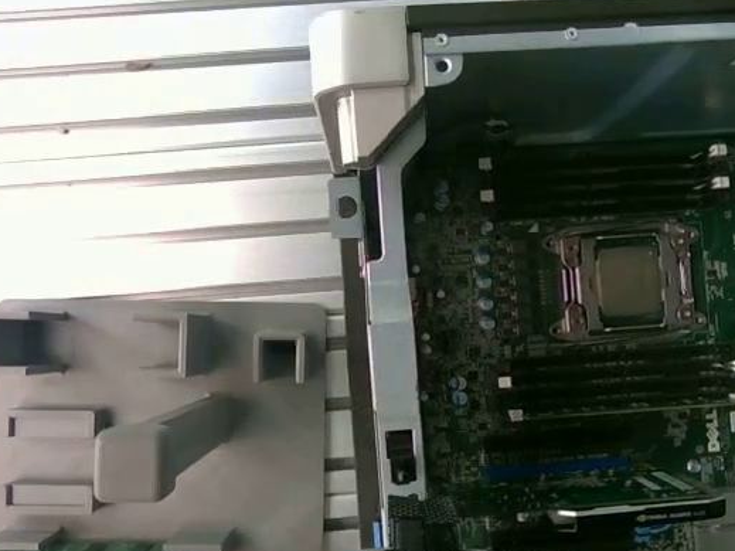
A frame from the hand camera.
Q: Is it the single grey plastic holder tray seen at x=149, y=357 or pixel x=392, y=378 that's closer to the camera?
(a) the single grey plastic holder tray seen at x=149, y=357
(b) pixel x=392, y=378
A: (b)
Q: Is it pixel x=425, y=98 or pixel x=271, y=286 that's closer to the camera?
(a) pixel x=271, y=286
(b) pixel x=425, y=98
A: (b)
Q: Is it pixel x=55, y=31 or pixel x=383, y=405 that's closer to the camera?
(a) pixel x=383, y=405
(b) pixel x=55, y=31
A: (a)
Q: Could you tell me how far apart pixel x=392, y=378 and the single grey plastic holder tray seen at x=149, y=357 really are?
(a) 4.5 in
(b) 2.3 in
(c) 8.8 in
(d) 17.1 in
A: (c)
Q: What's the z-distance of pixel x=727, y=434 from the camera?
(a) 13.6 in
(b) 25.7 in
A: (a)
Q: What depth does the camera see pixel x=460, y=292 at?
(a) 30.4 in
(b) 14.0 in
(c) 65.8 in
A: (b)
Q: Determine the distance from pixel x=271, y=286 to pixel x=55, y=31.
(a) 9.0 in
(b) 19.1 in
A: (a)
